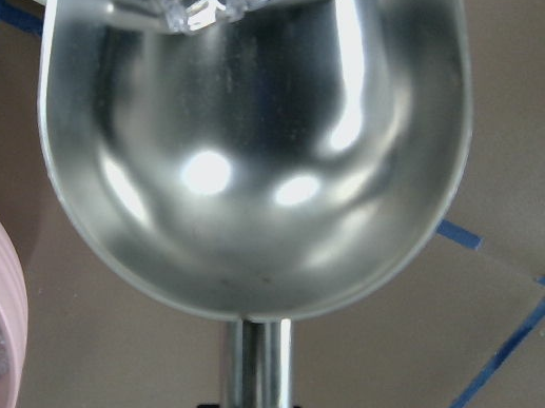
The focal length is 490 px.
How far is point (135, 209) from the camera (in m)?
0.13
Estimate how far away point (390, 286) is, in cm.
32.3
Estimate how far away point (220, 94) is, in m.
0.14
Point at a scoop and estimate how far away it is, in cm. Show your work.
Pixel: (255, 167)
Edge pixels: (49, 171), (462, 171)
Size in pixels = 462 - 49 = 413 px
True size ≈ 11.2 cm
Depth = focal length · true size / size in pixels = 490 · 11.2 / 413 = 13.3 cm
